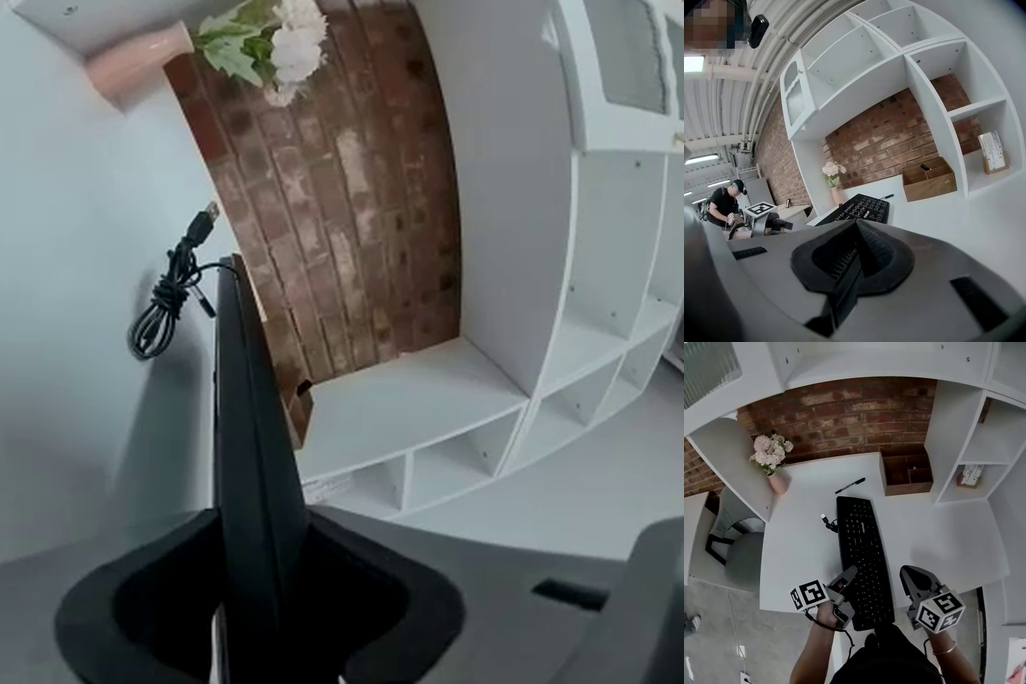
the point at <160, 214> or the point at <85, 172> nearer camera: point at <85, 172>
range to the point at <471, 220> (cm): 55.6
far object the point at <347, 453> vs the point at <408, 191>: point at <408, 191>
the point at <250, 210> depth (from camera) (cm): 50.9
estimated depth of the point at <419, 399> (cm): 58.6
